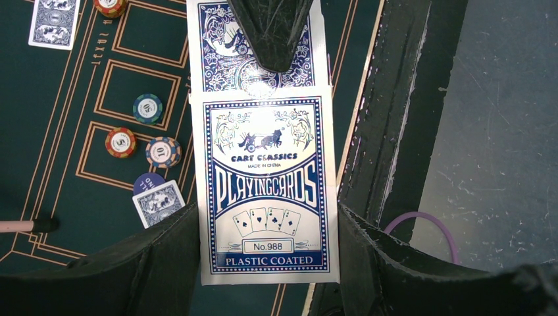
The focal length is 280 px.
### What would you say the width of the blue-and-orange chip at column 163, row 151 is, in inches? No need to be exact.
around 2 in

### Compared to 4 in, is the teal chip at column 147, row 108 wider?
no

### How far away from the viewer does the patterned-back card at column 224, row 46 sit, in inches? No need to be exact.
around 5 in

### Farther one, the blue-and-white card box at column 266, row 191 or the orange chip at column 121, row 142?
the orange chip

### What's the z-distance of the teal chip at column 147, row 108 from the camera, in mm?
around 381 mm

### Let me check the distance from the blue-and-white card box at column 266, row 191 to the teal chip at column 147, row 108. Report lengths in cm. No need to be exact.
around 32 cm

